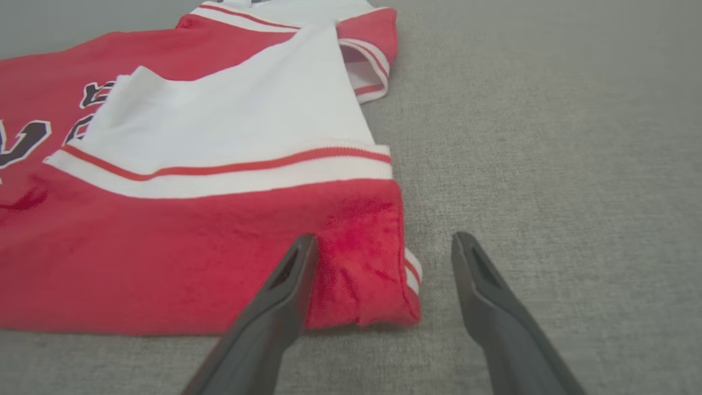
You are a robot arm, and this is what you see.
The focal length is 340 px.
The camera sees the spot at (x=658, y=38) at a depth of 18.6 centimetres.
Between the spot at (x=74, y=289) and the spot at (x=481, y=83), the nearer to the camera turns out to be the spot at (x=74, y=289).
Depth-wise, of the spot at (x=429, y=353) and the spot at (x=161, y=129), the nearer is the spot at (x=429, y=353).
From where the picture was taken, the spot at (x=654, y=189) is about 11.8 centimetres away.
The camera sees the spot at (x=413, y=60) at a depth of 19.6 centimetres.
